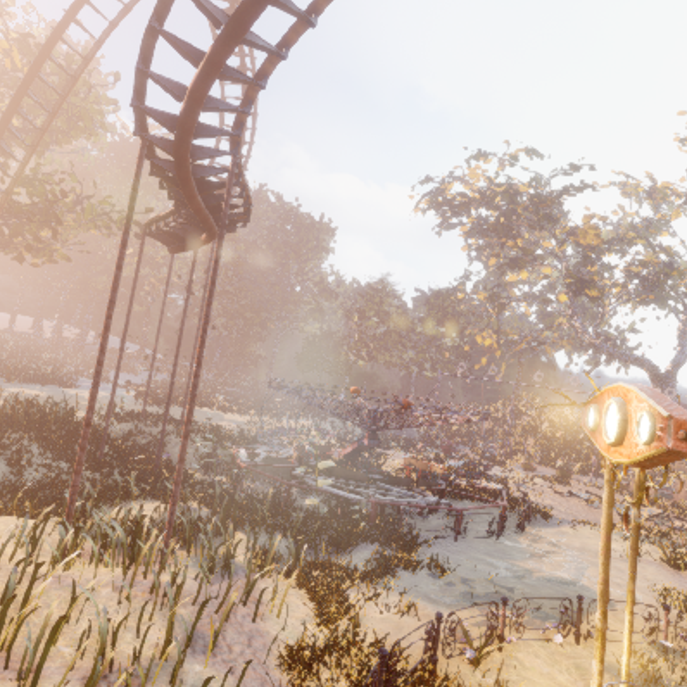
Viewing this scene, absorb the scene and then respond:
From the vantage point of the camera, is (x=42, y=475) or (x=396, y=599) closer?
(x=396, y=599)

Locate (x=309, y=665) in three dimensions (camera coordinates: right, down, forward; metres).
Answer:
(-0.57, 5.33, 9.80)

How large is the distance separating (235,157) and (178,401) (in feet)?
104

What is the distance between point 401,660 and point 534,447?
129 feet

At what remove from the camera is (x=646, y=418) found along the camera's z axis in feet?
13.6

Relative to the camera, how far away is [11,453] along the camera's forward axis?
18.7 metres

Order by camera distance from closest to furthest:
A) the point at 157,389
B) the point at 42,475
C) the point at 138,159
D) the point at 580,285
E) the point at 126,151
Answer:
the point at 138,159
the point at 42,475
the point at 580,285
the point at 157,389
the point at 126,151

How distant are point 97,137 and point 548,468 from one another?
39008 millimetres

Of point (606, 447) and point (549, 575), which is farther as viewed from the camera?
point (549, 575)

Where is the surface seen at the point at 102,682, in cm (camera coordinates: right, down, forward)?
(-327, 454, 792)

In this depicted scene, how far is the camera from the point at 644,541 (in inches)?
889

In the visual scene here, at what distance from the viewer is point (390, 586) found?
1411 cm

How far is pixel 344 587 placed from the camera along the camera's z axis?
12934 mm

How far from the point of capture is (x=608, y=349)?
49820 mm

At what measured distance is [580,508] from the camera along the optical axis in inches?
1131

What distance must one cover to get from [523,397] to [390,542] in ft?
149

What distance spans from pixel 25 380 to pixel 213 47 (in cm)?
3846

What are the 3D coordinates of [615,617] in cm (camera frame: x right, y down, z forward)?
(669, 664, 1429)

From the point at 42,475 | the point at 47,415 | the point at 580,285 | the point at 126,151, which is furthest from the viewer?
the point at 126,151

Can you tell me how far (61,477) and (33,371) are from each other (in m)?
26.6

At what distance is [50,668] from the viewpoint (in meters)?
8.05

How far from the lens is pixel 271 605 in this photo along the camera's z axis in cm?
1168

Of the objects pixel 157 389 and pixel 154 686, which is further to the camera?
pixel 157 389
